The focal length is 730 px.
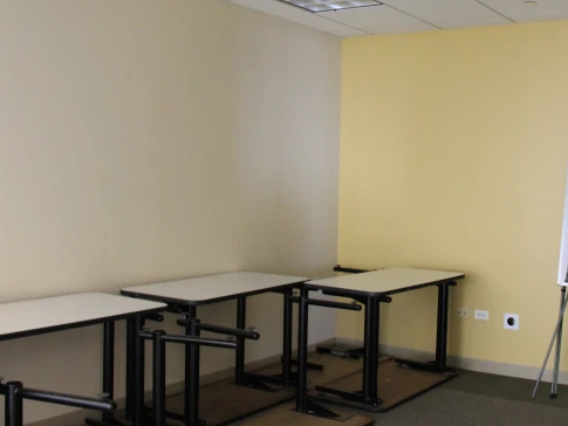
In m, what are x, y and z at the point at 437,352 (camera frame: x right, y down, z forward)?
(1.15, 1.05, 5.48)

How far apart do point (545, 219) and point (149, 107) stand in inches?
115

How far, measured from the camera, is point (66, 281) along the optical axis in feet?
13.6

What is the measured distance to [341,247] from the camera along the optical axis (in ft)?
20.7

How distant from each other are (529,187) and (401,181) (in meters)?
1.07

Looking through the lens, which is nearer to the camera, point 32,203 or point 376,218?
point 32,203

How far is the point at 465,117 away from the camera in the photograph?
18.4 feet

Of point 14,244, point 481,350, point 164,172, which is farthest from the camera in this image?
point 481,350

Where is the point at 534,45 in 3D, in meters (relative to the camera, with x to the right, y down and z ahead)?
(1.85, -1.24, 5.26)

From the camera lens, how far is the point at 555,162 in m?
5.20

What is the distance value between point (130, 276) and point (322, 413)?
56.2 inches

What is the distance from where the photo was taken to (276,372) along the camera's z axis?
545 cm

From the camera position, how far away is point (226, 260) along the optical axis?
5179 millimetres

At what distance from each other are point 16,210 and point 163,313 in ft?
3.87

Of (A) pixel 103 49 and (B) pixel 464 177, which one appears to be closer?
(A) pixel 103 49

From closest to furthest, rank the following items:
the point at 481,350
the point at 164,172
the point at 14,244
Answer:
the point at 14,244
the point at 164,172
the point at 481,350

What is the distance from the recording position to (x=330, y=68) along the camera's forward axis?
239 inches

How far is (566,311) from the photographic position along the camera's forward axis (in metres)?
5.19

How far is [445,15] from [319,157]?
5.15 ft

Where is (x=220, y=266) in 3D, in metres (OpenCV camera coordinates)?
(-0.43, 0.37, 5.14)

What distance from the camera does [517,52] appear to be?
5.34m

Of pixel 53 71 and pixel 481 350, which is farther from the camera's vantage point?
pixel 481 350

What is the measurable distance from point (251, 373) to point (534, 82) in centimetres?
294
